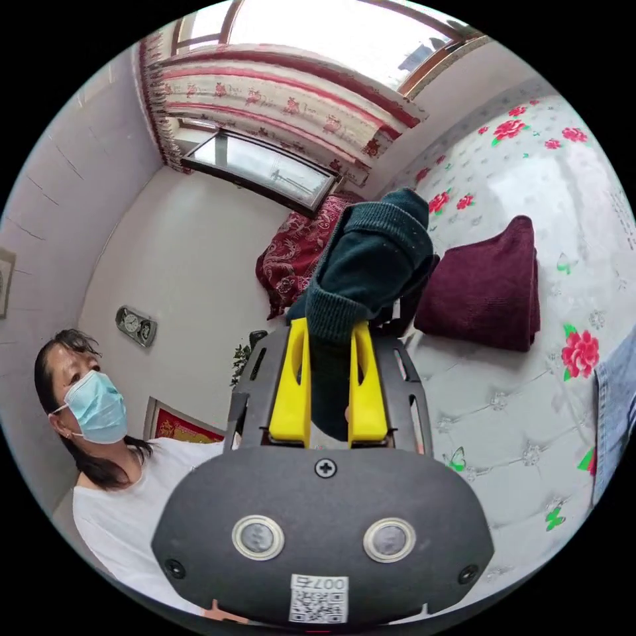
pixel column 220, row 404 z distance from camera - 1774 mm
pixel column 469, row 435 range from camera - 210 mm
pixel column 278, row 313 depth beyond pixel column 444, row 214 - 1218 mm
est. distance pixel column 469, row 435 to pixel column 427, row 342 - 241 mm
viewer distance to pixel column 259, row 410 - 66 mm
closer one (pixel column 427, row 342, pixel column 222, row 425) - Pixel column 427, row 342
